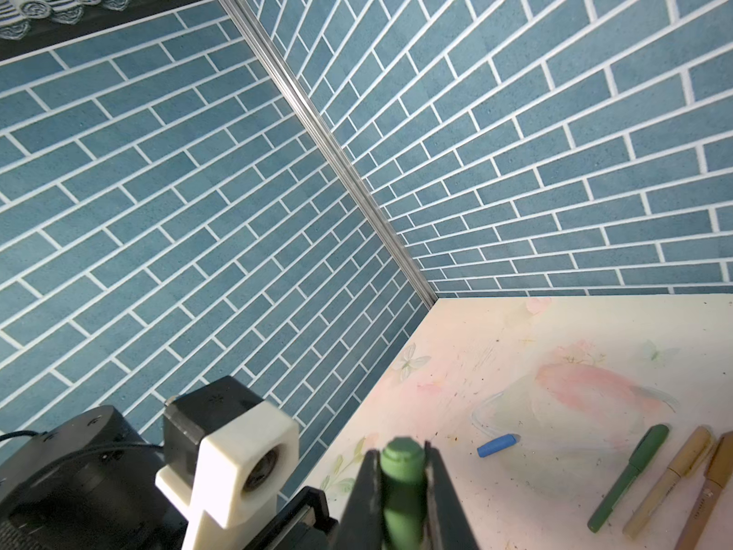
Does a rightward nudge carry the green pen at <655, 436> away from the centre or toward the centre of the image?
Away from the centre

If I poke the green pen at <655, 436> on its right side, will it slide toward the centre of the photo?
Yes

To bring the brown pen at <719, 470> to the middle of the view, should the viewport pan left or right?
Right

